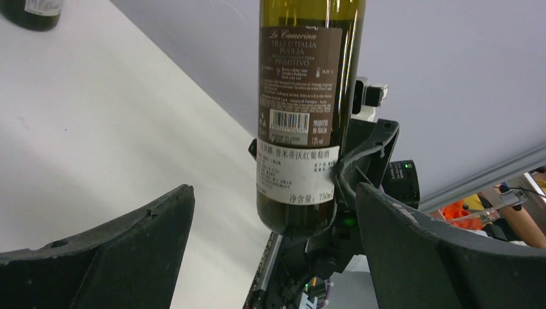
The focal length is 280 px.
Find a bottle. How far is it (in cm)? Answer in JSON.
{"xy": [310, 28], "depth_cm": 16.9}
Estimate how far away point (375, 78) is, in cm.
60.3
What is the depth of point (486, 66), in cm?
54.2
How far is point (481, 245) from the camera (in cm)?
6.8
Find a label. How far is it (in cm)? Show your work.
Pixel: (294, 181)
Edge pixels: (257, 169), (331, 177)
Apparent size = √((331 − 257)² + (177 − 169)²) = 74 px
True size ≈ 5.9 cm
Depth = focal length × true size ÷ apparent size = 280 × 5.9 ÷ 74 = 22.3 cm
